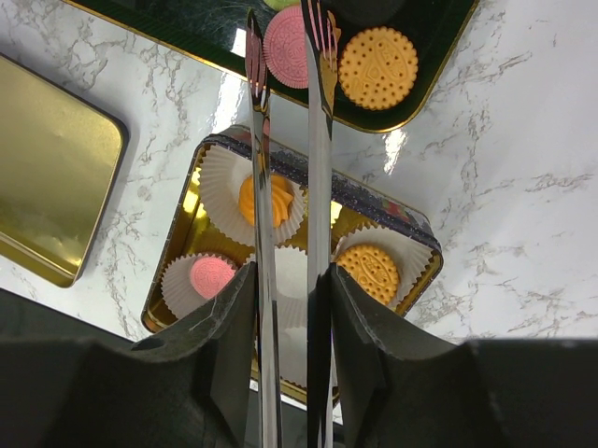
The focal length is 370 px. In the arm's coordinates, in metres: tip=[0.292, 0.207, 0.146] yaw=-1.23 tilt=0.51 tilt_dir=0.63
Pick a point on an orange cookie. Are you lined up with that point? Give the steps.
Orange cookie: at (378, 61)
Going straight down, the gripper lands at: (322, 187)
Offset right in the image ≈ 0.034 m
Offset up in the image ≈ 0.086 m
Image right, in the arm's axes = (cos(yaw), sin(yaw)) = (cos(-1.23), sin(-1.23)) = (0.334, -0.942)
Image up, in the arm's axes = (-sin(yaw), cos(yaw)) = (0.942, 0.334)
Move = offset right × image right + offset up × image up = 0.034 × (0.334, -0.942) + 0.086 × (0.942, 0.334) = (0.092, -0.003) m
Goal = tip + move = (0.292, 0.207) + (0.092, -0.003) = (0.384, 0.204) m
Length of the move = √(0.092² + (-0.003)²) = 0.092 m
Lined up (within 0.02 m)? 0.092 ≥ 0.02, so no
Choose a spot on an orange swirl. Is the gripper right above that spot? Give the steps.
Orange swirl: at (283, 198)
Going straight down, the gripper lands at: (322, 187)
Offset right in the image ≈ -0.027 m
Offset up in the image ≈ -0.003 m
Image right, in the arm's axes = (cos(yaw), sin(yaw)) = (cos(-1.23), sin(-1.23)) = (0.334, -0.942)
Image up, in the arm's axes = (-sin(yaw), cos(yaw)) = (0.942, 0.334)
Move = offset right × image right + offset up × image up = -0.027 × (0.334, -0.942) + (-0.003) × (0.942, 0.334) = (-0.012, 0.024) m
Goal = tip + move = (0.292, 0.207) + (-0.012, 0.024) = (0.280, 0.231) m
Length of the move = √((-0.012)² + 0.024²) = 0.027 m
Lined up (within 0.02 m)? 0.027 ≥ 0.02, so no
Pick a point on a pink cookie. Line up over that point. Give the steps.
Pink cookie: at (210, 274)
Going straight down, the gripper lands at: (322, 187)
Offset right in the image ≈ -0.092 m
Offset up in the image ≈ -0.077 m
Image right, in the arm's axes = (cos(yaw), sin(yaw)) = (cos(-1.23), sin(-1.23)) = (0.334, -0.942)
Image up, in the arm's axes = (-sin(yaw), cos(yaw)) = (0.942, 0.334)
Move = offset right × image right + offset up × image up = -0.092 × (0.334, -0.942) + (-0.077) × (0.942, 0.334) = (-0.103, 0.061) m
Goal = tip + move = (0.292, 0.207) + (-0.103, 0.061) = (0.189, 0.268) m
Length of the move = √((-0.103)² + 0.061²) = 0.120 m
Lined up before moving (within 0.02 m)? 0.120 ≥ 0.02, so no
